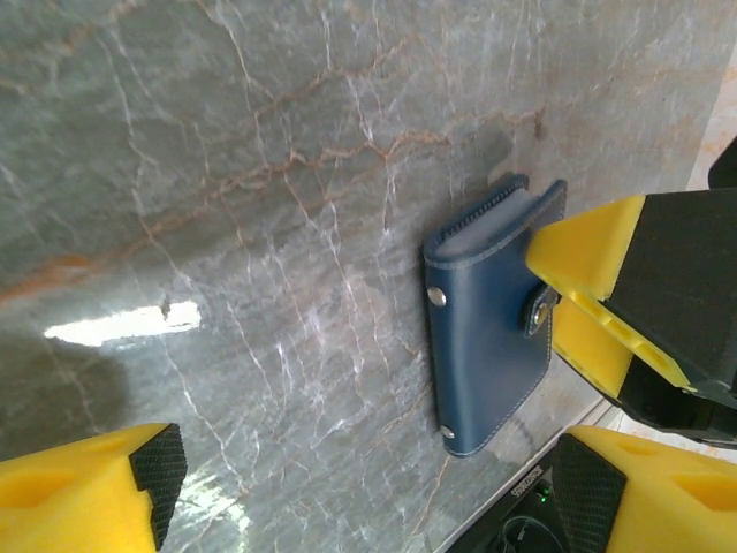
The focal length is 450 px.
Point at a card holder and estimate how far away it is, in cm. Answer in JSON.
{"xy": [489, 308], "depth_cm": 16.9}
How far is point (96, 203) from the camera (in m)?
0.082
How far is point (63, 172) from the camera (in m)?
0.077
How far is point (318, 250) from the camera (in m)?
0.124
